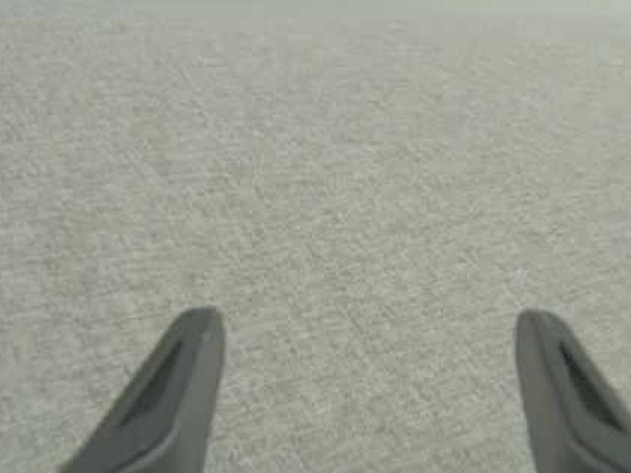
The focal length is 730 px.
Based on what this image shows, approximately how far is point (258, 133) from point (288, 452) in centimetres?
10.8

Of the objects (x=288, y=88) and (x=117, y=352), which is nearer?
(x=117, y=352)

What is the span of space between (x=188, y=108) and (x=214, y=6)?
107 millimetres

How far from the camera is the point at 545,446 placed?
85 millimetres

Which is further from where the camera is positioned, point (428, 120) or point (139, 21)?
point (139, 21)

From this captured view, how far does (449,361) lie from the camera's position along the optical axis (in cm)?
14.9

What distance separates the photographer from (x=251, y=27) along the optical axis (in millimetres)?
286

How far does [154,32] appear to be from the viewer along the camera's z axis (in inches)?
10.28

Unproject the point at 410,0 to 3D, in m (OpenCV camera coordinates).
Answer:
(0.098, -0.240, 0.754)

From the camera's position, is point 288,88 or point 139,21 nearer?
point 288,88

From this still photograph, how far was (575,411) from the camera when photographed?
0.08 meters

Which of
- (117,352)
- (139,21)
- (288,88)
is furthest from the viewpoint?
(139,21)

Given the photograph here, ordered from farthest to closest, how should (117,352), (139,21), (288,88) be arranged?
(139,21)
(288,88)
(117,352)

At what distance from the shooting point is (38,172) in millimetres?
171

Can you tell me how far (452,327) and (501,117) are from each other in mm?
123

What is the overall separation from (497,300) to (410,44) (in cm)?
16.9

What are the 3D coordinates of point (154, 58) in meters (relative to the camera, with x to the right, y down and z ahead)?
(-0.051, -0.057, 0.239)

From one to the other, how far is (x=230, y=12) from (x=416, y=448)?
220 mm

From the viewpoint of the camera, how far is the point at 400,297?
16.2cm

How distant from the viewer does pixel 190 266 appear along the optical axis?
155 mm

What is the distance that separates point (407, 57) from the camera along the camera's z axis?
0.29 metres

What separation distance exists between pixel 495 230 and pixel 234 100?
0.09m

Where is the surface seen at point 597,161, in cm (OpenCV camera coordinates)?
(9.6, -2.5, 24.4)
